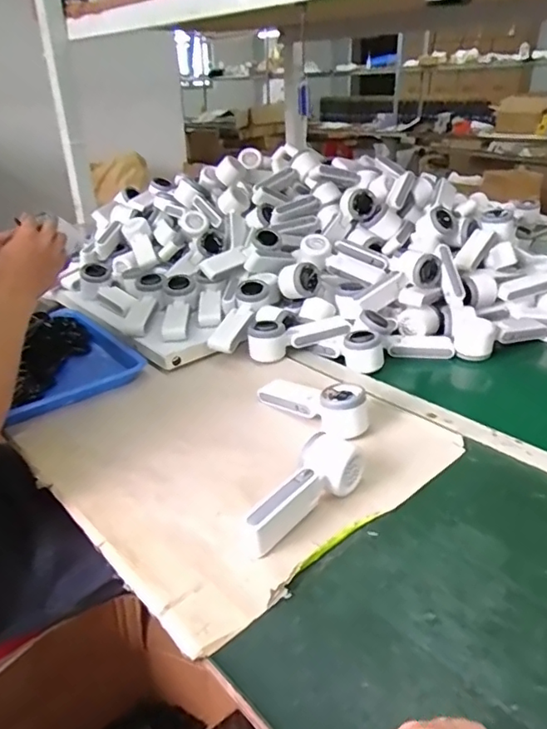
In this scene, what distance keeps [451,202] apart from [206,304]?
0.566m

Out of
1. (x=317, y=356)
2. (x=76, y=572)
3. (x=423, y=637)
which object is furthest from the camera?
(x=317, y=356)

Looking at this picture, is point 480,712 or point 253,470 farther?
point 253,470

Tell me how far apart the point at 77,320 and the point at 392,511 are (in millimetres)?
682

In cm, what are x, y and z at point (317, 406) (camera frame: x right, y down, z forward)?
(5.7, 5.5, 72.7)

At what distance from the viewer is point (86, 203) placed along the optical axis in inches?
63.31

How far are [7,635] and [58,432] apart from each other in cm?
28.2

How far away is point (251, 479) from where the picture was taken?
67.0cm

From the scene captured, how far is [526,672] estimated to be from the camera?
0.425m

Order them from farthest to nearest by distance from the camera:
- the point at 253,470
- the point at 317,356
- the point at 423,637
the point at 317,356 → the point at 253,470 → the point at 423,637

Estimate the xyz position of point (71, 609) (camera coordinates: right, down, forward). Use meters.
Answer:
(-0.293, 0.355, 0.800)

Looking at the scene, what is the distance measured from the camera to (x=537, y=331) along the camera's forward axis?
3.014 ft

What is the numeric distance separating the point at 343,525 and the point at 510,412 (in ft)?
2.160

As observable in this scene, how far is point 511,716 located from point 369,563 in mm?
163

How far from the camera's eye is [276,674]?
0.427 metres

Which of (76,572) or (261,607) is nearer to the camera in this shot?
(261,607)

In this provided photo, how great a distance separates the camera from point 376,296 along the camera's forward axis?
0.944 meters

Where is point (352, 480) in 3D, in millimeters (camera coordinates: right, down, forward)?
(87, 127, 604)

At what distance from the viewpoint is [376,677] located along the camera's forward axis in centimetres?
43.0

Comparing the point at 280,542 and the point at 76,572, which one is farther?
the point at 76,572

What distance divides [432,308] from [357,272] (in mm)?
194

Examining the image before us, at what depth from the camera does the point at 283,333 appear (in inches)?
35.03

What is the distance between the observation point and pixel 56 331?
98.4cm
